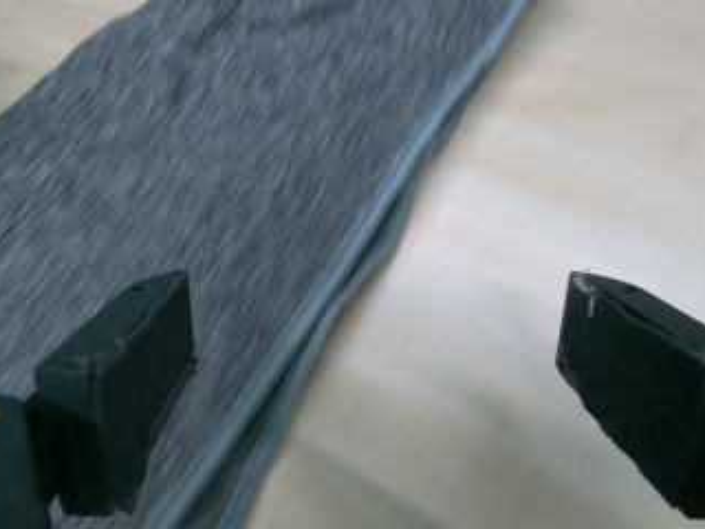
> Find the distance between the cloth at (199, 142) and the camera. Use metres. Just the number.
0.165
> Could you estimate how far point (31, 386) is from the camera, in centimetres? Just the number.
11.2
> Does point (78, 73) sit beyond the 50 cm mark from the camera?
no
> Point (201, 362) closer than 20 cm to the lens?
yes
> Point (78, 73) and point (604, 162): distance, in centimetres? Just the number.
19.9
